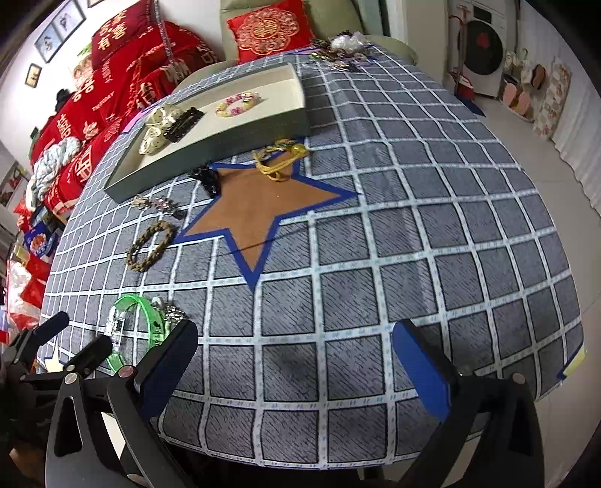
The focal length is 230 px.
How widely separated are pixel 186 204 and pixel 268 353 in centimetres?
16.8

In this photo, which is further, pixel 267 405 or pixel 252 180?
pixel 252 180

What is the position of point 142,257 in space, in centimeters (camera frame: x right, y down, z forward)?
(-15.2, 0.1, 19.6)

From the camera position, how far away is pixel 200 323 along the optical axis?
0.501 ft

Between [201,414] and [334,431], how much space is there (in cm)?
9.0

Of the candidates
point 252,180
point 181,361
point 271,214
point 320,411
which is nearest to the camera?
point 181,361

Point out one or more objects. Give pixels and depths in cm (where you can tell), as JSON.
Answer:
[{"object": "yellow cord bracelet", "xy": [280, 160]}, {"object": "green bangle", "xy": [150, 317]}, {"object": "grey tray", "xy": [225, 146], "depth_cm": 21.8}, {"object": "braided brown ring", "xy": [150, 246]}]

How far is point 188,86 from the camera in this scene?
1.589 ft

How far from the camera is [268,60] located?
41.8 centimetres

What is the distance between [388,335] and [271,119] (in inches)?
8.20

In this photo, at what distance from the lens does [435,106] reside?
0.698ft

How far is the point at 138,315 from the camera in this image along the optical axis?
0.550 ft

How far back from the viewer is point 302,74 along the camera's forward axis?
31.5 centimetres

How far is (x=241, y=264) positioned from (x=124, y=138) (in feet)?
1.91

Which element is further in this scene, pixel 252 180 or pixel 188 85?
pixel 188 85

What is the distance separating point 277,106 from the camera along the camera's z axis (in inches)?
10.33

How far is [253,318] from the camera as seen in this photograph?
14.6 centimetres

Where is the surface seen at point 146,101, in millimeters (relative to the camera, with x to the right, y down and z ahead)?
(-713, -746, 752)
